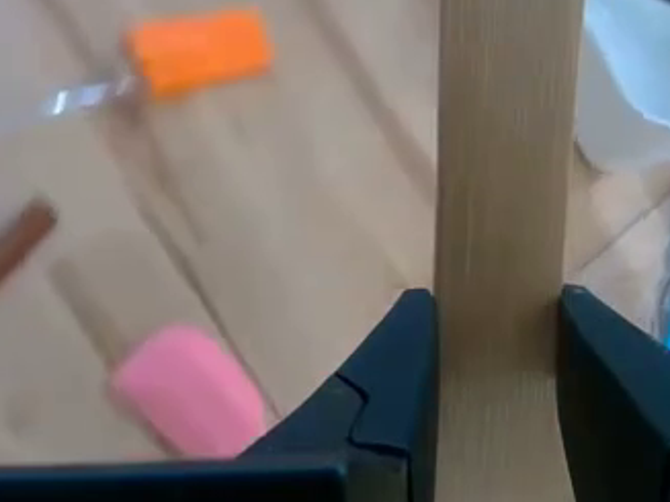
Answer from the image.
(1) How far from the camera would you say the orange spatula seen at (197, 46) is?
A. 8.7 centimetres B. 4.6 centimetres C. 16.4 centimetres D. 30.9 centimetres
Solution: D
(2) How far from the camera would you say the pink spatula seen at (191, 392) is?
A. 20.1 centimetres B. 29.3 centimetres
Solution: B
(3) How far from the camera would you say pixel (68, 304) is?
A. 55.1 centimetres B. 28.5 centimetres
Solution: B
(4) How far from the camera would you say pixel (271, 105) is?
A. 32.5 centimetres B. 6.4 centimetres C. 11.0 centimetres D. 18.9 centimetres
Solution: A
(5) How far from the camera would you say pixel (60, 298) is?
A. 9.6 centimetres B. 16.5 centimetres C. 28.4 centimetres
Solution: C
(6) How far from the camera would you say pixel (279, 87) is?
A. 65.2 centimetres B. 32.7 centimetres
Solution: B
